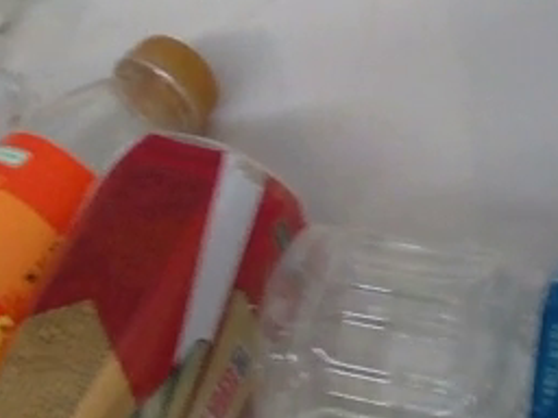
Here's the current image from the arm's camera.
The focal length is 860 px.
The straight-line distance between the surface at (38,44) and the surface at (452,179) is 21.7 centimeters.
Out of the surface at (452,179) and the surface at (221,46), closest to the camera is the surface at (452,179).
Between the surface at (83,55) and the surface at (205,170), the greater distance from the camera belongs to the surface at (83,55).
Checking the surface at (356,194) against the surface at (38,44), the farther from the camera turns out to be the surface at (38,44).
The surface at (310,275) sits 28.3 centimeters from the camera.
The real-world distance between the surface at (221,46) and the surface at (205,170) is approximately 14.0 centimeters.
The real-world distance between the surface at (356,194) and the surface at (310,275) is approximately 4.7 centimeters.
